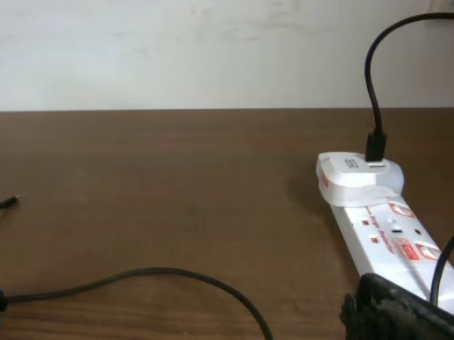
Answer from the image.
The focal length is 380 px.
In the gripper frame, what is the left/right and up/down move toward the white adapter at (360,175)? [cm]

right: 16.6 cm and down: 9.2 cm

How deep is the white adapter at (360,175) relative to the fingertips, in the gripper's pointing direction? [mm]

232 mm

